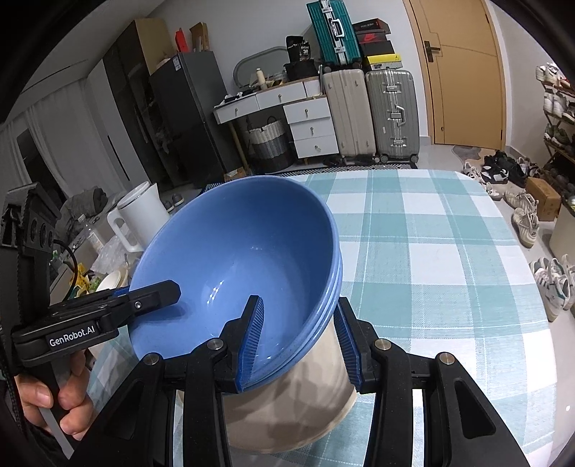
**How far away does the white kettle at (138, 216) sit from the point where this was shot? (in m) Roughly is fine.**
Its depth is about 0.60 m.

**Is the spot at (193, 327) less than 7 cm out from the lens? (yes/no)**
No.

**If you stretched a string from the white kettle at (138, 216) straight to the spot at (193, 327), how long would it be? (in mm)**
It's about 655 mm.

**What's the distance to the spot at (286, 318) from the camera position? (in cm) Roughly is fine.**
The depth is 15 cm.

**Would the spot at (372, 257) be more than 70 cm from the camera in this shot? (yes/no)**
No.

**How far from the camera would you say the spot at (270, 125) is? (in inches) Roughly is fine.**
72 in.

